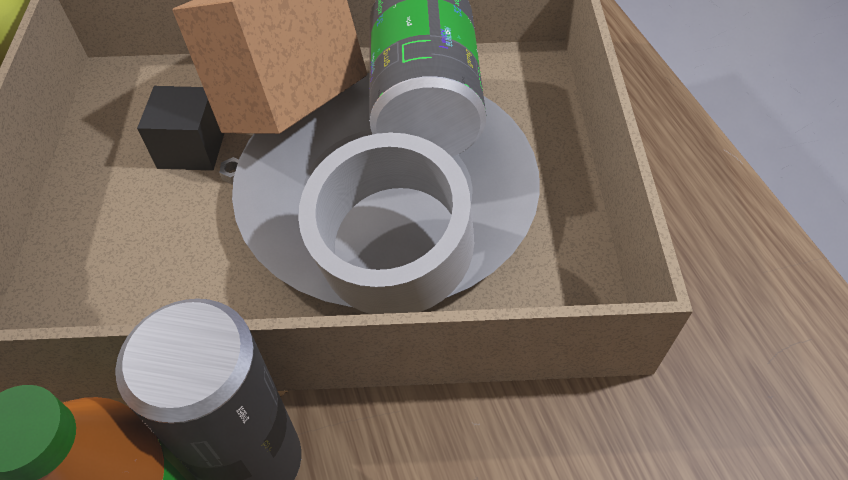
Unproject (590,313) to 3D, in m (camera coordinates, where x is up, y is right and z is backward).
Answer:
(-0.036, 0.082, -0.347)

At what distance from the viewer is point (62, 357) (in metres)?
0.359

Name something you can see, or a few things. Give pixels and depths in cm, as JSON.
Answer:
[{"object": "box", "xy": [270, 58], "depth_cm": 43.1}]

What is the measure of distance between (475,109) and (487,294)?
11.5 cm

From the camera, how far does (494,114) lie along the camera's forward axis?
503mm

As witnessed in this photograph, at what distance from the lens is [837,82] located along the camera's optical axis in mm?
1512

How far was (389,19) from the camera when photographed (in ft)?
1.507

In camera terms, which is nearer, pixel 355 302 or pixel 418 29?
pixel 355 302

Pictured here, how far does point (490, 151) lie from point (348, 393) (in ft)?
0.641

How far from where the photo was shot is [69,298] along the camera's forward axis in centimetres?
43.9

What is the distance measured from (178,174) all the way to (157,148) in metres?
0.024

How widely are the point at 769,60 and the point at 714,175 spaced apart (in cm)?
124.8

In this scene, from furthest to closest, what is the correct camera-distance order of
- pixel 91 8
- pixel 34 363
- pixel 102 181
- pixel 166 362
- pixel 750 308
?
pixel 91 8, pixel 102 181, pixel 750 308, pixel 34 363, pixel 166 362

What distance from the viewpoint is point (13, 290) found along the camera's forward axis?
1.451ft

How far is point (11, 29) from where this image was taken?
0.520m

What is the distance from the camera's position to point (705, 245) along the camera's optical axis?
46.2cm

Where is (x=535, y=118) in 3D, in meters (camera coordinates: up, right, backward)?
(0.091, 0.083, -0.524)

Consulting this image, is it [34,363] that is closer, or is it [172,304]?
[172,304]
